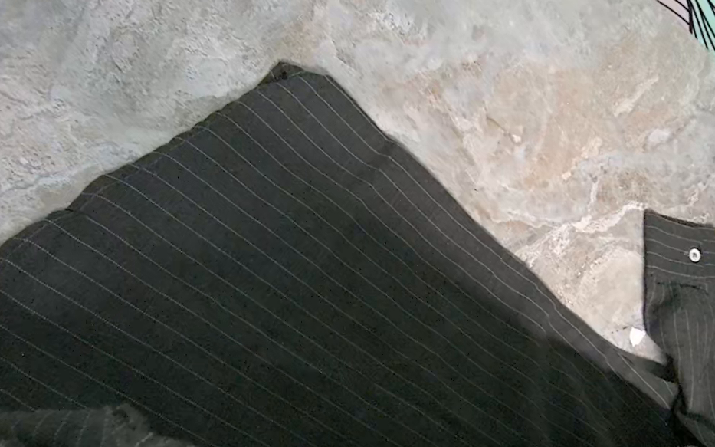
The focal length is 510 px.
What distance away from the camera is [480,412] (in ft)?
1.107

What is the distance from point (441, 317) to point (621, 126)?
9.76 inches

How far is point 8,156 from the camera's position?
28.9cm

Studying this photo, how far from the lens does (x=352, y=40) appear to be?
36.2 cm

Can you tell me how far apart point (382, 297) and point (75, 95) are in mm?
190

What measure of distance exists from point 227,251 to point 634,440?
1.089 ft

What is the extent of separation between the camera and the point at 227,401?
291 millimetres

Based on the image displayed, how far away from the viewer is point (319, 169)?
1.098 ft

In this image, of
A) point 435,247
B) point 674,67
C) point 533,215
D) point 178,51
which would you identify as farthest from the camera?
point 674,67

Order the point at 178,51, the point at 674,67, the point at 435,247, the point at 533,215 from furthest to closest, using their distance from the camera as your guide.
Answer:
1. the point at 674,67
2. the point at 533,215
3. the point at 435,247
4. the point at 178,51

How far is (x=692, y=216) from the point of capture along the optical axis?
1.482 ft

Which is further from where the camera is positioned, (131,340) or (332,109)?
(332,109)

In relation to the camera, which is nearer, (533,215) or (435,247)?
(435,247)

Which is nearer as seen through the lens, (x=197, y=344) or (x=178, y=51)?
(x=197, y=344)

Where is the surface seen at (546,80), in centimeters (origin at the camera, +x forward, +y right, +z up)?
(41.6, 15.9, 11.1)

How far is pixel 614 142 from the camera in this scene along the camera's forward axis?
0.431m

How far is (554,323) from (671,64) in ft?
0.968

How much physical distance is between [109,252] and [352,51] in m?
0.184

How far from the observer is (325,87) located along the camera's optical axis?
0.342 m

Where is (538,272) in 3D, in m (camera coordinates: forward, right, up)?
(0.380, 0.141, -0.036)

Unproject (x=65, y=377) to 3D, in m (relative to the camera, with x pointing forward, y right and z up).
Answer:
(0.272, -0.132, -0.069)

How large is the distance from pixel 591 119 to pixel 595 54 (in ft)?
0.194

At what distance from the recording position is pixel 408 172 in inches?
13.83
